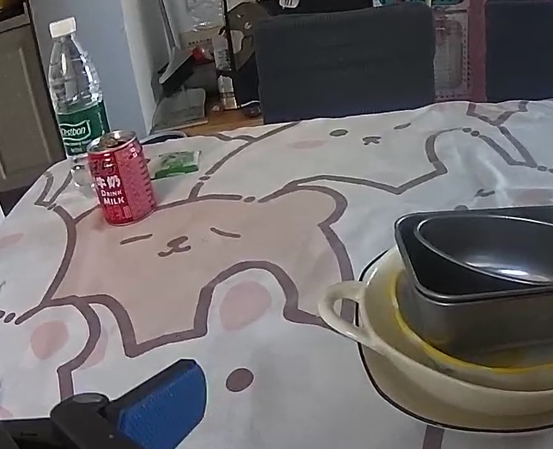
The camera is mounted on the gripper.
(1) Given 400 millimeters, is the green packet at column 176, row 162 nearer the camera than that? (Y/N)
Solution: N
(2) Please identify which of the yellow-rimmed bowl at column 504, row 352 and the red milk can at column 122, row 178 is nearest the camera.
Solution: the yellow-rimmed bowl
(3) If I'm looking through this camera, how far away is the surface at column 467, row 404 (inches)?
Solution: 10.6 inches
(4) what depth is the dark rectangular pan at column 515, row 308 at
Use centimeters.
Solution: 26.0 centimeters
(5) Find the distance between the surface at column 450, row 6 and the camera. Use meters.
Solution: 2.025 meters
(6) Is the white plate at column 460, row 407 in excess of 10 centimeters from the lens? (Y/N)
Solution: Y
